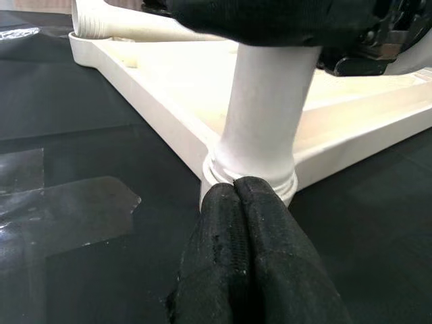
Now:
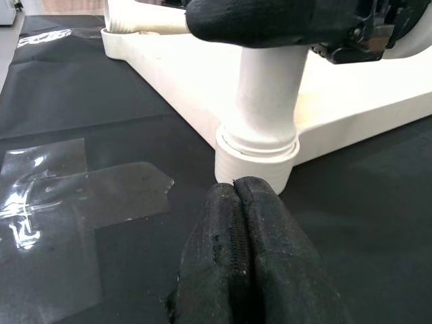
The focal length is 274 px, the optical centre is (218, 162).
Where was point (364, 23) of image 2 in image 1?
moved
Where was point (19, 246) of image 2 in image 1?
out of view
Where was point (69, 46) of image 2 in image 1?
[36, 46]
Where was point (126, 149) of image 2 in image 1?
[90, 162]
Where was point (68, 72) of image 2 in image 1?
[32, 74]
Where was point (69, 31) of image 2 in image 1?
[37, 29]
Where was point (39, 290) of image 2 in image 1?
out of view
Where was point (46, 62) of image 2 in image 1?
[8, 62]
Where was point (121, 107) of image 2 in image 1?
[89, 115]
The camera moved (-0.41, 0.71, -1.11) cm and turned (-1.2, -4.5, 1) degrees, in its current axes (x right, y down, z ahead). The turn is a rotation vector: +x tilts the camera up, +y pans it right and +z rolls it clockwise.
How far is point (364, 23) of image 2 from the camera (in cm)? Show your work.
Match in image 1: it moved, so can't triangulate
Depth by eye ≈ 10.2 cm
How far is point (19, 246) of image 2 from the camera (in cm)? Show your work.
Match in image 1: out of view, so can't triangulate
Depth by eye ≈ 13.5 cm
